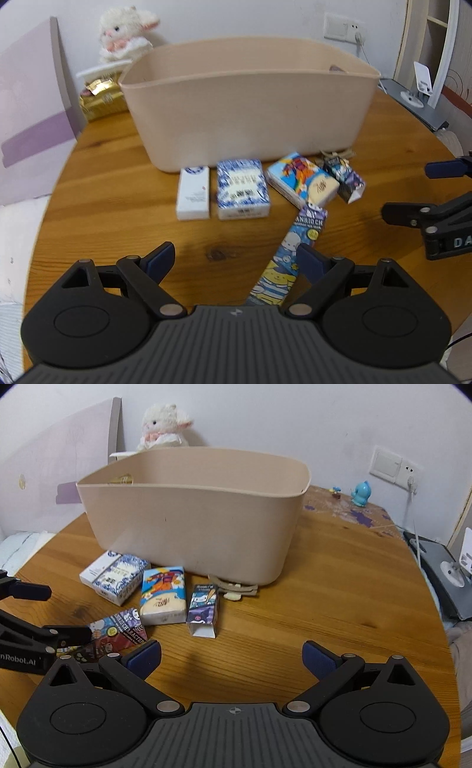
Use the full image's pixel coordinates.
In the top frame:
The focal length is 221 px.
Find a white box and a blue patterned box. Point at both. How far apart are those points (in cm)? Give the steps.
White box: pixel (193, 192), depth ≈ 21.7 cm
Blue patterned box: pixel (243, 189), depth ≈ 20.8 cm
Gap in the image plane ≈ 4.9 cm
Depth gap = 21.7 - 20.8 = 0.9 cm
Straight-line distance = √(gap in the image plane² + depth gap²) = √(4.9² + 0.9²) = 5.0 cm
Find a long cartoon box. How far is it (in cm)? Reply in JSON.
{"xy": [290, 254], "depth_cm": 16.3}
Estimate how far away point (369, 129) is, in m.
0.322
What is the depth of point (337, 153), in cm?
26.7
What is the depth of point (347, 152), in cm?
26.1
